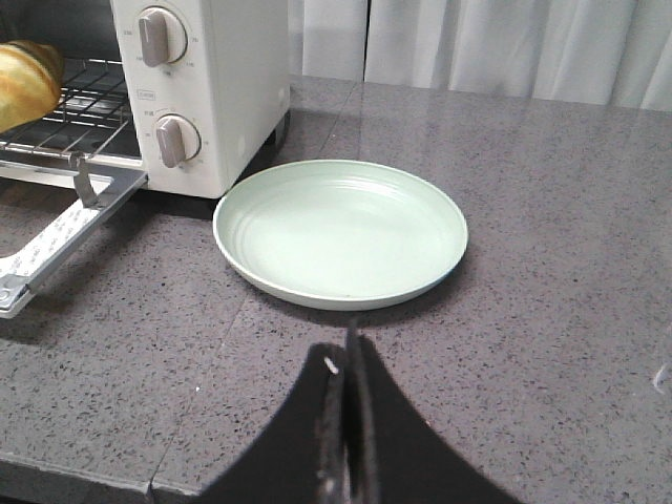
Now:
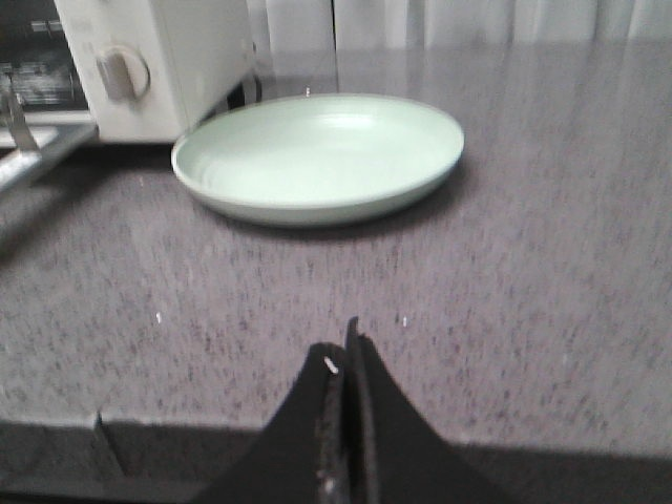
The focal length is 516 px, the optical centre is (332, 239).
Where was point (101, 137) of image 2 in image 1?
[149, 185]
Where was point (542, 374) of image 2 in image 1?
hidden
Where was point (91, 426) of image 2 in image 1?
[144, 492]
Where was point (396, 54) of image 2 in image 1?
[419, 97]
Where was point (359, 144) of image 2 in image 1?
[376, 214]
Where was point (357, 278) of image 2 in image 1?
hidden
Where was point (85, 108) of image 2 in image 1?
[138, 156]
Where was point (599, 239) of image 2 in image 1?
[567, 357]
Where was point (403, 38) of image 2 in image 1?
[429, 79]
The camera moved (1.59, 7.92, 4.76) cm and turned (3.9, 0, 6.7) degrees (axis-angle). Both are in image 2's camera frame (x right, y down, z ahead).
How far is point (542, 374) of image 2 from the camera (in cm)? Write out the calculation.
In image 1: hidden, so can't triangulate
Depth by eye ≈ 20.3 cm
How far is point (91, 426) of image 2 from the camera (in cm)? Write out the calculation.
In image 1: (144, 492)
Lens distortion: small
Without the rotation = (144, 492) rotated by (-3.9, 0, -6.7) degrees = (171, 558)
Disparity in y = 558 - 426 = 132 px
Pixels from centre = 558 - 239 = 319 px
Depth = (focal length × move down - pixels from centre × move ahead) / disparity = (516 × 7.92 - 319 × 4.76) / 132 = (4086.72 - 1518.44) / 132 = 2568.28 / 132 = 19.5 cm
